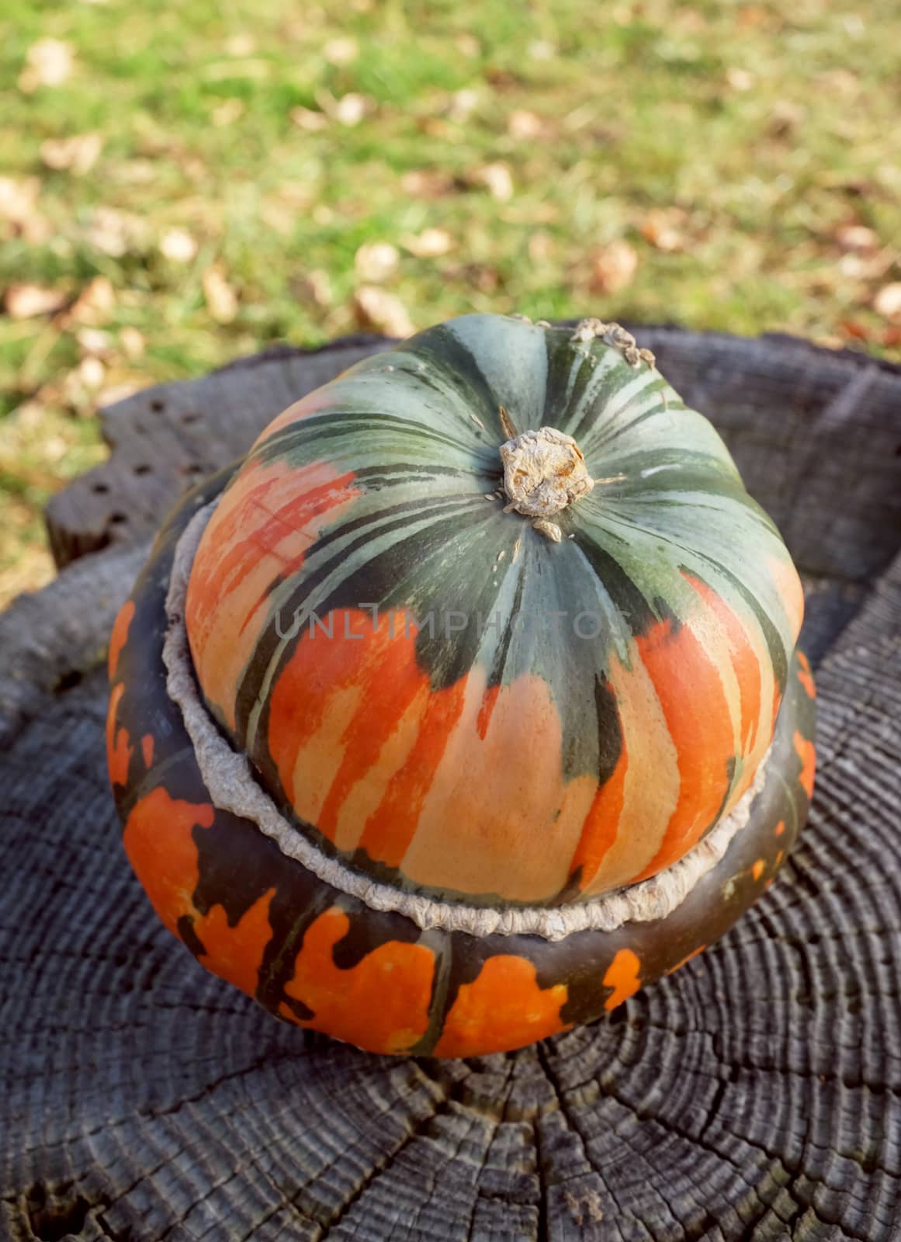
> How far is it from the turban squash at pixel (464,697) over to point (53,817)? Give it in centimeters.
Approximately 24.3 centimeters
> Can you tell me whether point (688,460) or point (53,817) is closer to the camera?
Point (688,460)
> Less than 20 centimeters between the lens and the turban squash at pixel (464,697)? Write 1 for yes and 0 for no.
0
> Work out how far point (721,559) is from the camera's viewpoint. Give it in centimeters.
Approximately 53.5 centimeters
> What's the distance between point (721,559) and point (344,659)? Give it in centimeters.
Approximately 11.9 centimeters
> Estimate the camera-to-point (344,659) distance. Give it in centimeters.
Approximately 51.5 centimeters
